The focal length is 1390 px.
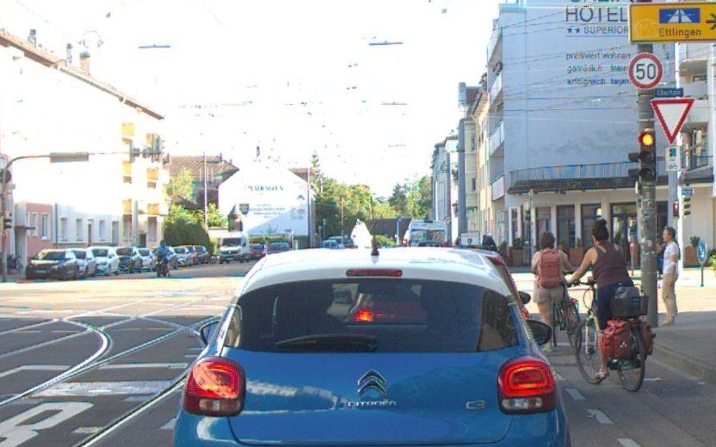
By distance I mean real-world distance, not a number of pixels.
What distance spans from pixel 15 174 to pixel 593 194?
31485mm

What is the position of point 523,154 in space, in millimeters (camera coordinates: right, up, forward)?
(8813, 3539, 73708)

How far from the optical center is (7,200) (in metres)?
77.6

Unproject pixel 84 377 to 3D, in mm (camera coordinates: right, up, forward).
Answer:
(-3056, -1668, 16159)

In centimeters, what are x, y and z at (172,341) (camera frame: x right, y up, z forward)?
(-280, -173, 2166)

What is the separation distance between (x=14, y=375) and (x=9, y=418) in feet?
13.5

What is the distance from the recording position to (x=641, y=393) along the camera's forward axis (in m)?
14.4

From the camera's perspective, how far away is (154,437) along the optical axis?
447 inches

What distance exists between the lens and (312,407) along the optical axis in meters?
5.58

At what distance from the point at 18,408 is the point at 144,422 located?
178 cm

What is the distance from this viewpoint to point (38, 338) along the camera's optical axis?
23128 mm

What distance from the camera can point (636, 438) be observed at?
35.8 ft

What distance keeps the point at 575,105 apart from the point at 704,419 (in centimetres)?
6278

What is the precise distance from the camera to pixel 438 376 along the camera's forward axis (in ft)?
18.3

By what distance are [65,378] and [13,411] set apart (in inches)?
125

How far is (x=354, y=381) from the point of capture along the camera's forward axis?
5593 mm

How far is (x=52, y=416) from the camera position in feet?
40.8

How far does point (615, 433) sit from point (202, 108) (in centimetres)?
3208
